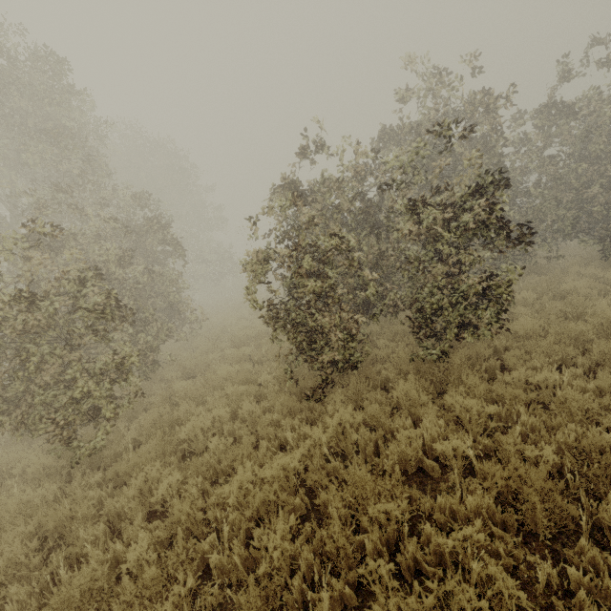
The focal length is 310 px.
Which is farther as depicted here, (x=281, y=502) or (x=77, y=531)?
(x=77, y=531)

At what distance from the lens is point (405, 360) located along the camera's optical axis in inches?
235

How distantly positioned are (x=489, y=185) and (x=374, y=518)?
15.9 feet

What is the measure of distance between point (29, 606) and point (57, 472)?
10.2 feet

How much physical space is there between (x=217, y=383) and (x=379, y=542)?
573cm

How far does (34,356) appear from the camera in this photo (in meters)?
4.97

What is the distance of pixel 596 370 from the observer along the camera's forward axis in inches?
214

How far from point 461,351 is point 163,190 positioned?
2464 centimetres

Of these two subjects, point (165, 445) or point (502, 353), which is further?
point (502, 353)

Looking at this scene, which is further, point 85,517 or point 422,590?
point 85,517

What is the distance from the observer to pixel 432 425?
14.2ft

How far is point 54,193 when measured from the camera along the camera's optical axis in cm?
866

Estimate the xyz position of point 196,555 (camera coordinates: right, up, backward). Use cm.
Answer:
(-125, -285, -349)

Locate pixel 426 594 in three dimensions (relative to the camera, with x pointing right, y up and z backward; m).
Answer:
(1.02, -2.44, -2.58)

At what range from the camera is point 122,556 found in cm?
363

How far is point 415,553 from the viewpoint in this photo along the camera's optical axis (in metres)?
2.99

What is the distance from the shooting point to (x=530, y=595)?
263 centimetres

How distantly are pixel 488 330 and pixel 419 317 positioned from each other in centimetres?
129

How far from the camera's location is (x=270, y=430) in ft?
17.2

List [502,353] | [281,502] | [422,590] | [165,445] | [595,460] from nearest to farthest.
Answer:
[422,590] → [595,460] → [281,502] → [165,445] → [502,353]

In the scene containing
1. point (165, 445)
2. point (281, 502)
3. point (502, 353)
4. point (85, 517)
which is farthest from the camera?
point (502, 353)

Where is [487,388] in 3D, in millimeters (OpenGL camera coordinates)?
(3097, -1406, -5203)

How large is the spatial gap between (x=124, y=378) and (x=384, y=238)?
24.1ft
